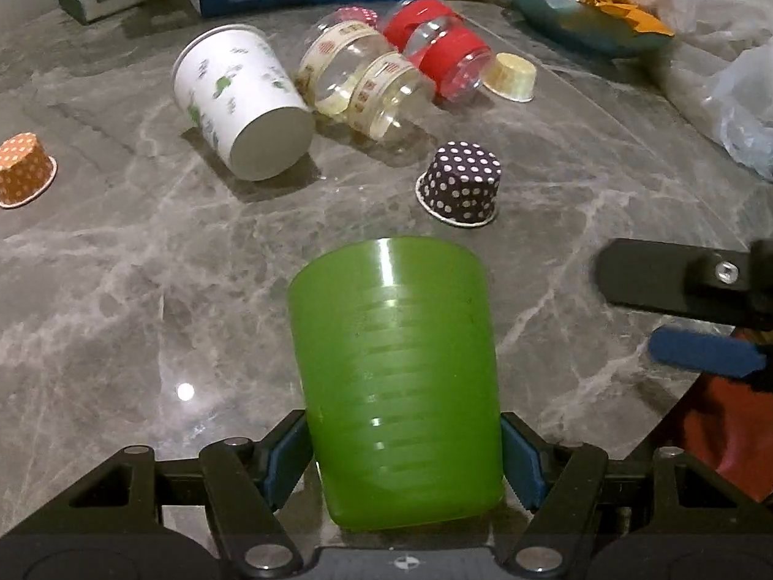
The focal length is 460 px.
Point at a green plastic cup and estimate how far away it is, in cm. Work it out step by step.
Position in the image: (390, 320)
Edges: (380, 239), (416, 524)
Span in pixels = √((416 − 380)² + (524 − 239)²) = 287 px
Real span ≈ 8.0 cm
Distance = focal length × real span ÷ span in pixels = 460 × 8.0 ÷ 287 = 12.8 cm
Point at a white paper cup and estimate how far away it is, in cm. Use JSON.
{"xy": [230, 82], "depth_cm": 20.1}
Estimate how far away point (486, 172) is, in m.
0.233
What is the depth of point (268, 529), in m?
0.067
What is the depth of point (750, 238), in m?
0.329
